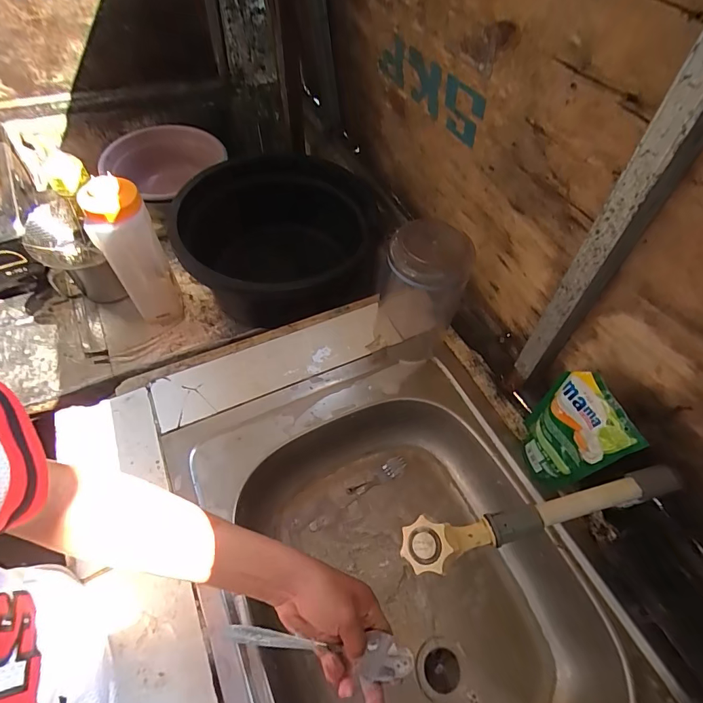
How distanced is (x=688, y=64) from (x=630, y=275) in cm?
18.9

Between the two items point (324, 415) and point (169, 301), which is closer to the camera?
point (324, 415)

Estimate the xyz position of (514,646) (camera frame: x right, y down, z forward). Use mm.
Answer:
(221, 402, 539)

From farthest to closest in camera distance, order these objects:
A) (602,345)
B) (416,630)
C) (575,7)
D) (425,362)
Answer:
(425,362) → (416,630) → (602,345) → (575,7)

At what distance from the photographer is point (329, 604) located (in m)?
0.365

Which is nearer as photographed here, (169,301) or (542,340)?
(542,340)

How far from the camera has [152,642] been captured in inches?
16.95

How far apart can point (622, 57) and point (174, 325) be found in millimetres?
860

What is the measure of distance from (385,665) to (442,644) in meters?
0.200

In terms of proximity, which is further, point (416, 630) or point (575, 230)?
point (416, 630)

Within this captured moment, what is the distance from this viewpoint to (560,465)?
51.4 centimetres

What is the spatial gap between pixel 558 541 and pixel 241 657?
0.398 meters

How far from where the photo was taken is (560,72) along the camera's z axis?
38.7cm

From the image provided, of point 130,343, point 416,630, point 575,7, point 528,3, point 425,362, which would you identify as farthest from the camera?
point 130,343

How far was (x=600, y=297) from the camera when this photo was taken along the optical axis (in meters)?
0.446

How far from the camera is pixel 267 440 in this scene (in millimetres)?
563

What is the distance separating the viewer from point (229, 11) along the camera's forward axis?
1.115 meters

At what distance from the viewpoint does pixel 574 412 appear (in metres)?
0.478

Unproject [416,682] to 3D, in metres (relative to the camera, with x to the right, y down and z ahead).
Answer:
(0.083, 0.424, 0.508)

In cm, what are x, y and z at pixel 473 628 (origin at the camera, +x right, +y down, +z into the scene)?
(16.7, 38.0, 54.3)

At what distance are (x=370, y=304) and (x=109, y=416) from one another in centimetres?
45.1

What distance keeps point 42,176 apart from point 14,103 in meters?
0.198

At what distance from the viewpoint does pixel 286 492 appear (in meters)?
0.599
